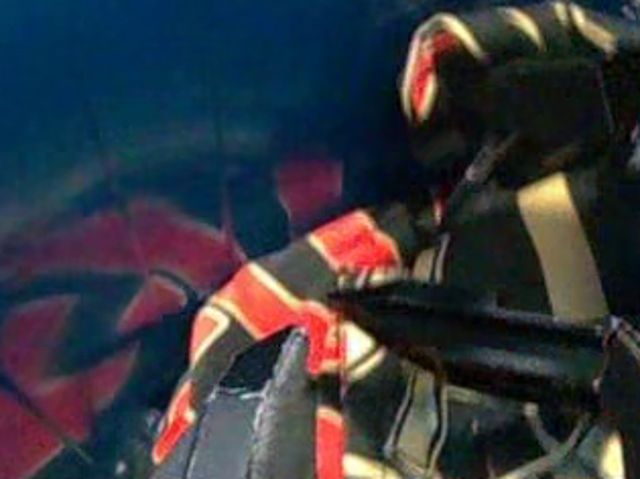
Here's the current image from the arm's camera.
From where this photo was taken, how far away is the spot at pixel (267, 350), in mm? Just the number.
101
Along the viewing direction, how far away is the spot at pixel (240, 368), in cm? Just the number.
9.8
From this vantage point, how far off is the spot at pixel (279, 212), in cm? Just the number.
25.8
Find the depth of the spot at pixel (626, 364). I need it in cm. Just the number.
9.6
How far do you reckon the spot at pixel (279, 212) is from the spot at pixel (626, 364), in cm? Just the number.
17.1
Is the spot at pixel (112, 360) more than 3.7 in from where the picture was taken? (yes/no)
Yes
